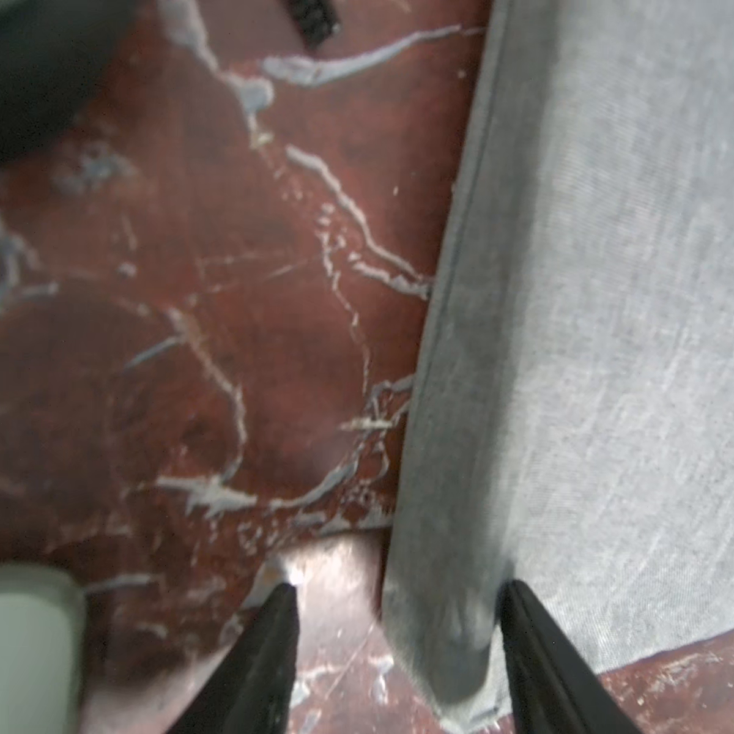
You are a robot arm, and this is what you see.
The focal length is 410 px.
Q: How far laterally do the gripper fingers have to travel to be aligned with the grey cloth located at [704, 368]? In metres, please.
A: 0.069 m to the right
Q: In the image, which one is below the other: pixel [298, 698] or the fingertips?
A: pixel [298, 698]
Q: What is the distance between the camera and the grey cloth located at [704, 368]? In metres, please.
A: 0.093 m
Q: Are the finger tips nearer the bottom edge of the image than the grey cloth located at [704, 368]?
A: yes
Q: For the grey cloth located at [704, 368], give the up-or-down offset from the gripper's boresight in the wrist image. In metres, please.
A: 0.046 m up
